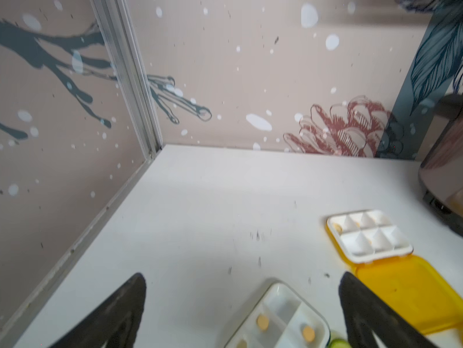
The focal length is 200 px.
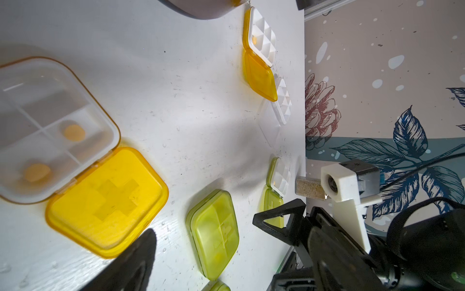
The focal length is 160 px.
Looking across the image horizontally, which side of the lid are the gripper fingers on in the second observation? right
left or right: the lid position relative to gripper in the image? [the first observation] right
